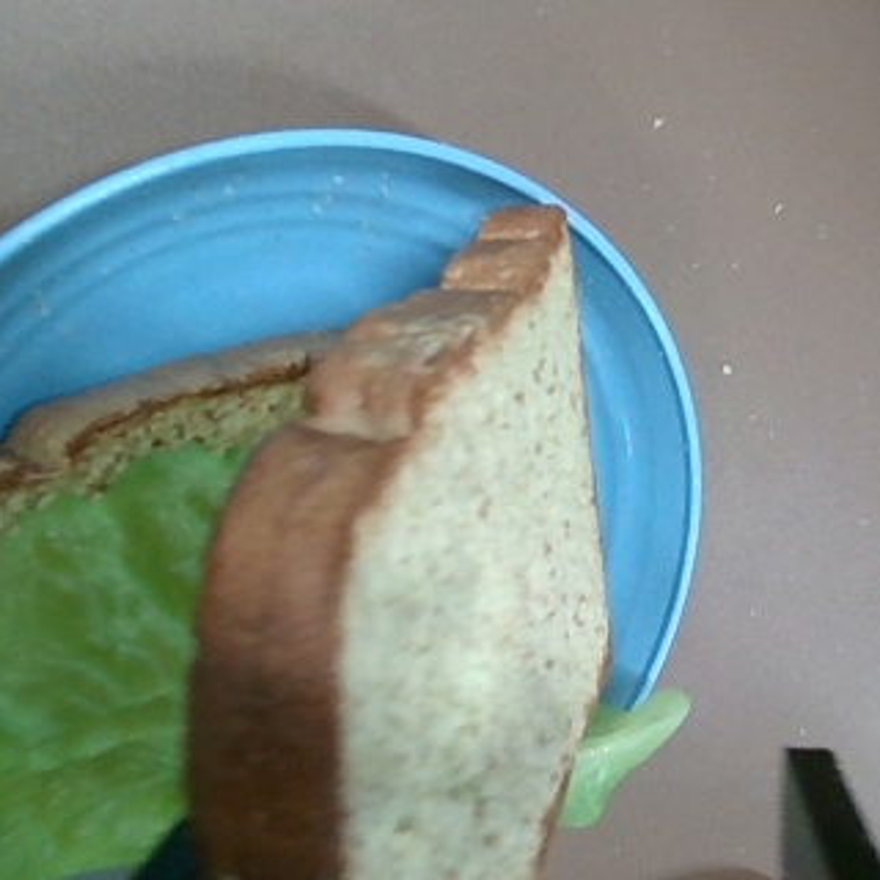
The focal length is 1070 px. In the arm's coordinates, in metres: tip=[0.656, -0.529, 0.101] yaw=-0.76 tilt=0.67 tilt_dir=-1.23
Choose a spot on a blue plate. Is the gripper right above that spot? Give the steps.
Blue plate: at (210, 248)
Going straight down, the gripper lands at: (533, 788)
Gap right in the image ≈ -0.012 m
Gap up in the image ≈ 0.069 m
Image right, in the arm's axes = (cos(yaw), sin(yaw)) = (cos(-0.76), sin(-0.76)) = (0.725, -0.689)
Image up, in the arm's axes = (-sin(yaw), cos(yaw)) = (0.689, 0.725)
Move = gap right × image right + gap up × image up = -0.012 × (0.725, -0.689) + 0.069 × (0.689, 0.725) = (0.039, 0.058) m
New position = tip + move = (0.656, -0.529) + (0.039, 0.058) = (0.695, -0.471) m
Distance to move = √(0.039² + 0.058²) = 0.070 m
Lined up (within 0.02 m)? 0.070 ≥ 0.02, so no
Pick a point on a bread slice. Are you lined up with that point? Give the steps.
Bread slice: at (405, 622)
Going straight down, the gripper lands at: (533, 788)
Gap right in the image ≈ -0.028 m
Gap up in the image ≈ 0.054 m
Image right, in the arm's axes = (cos(yaw), sin(yaw)) = (cos(-0.76), sin(-0.76)) = (0.725, -0.689)
Image up, in the arm's axes = (-sin(yaw), cos(yaw)) = (0.689, 0.725)
Move = gap right × image right + gap up × image up = -0.028 × (0.725, -0.689) + 0.054 × (0.689, 0.725) = (0.017, 0.058) m
New position = tip + move = (0.656, -0.529) + (0.017, 0.058) = (0.673, -0.471) m
Distance to move = √(0.017² + 0.058²) = 0.060 m
Lined up (within 0.02 m)? 0.060 ≥ 0.02, so no
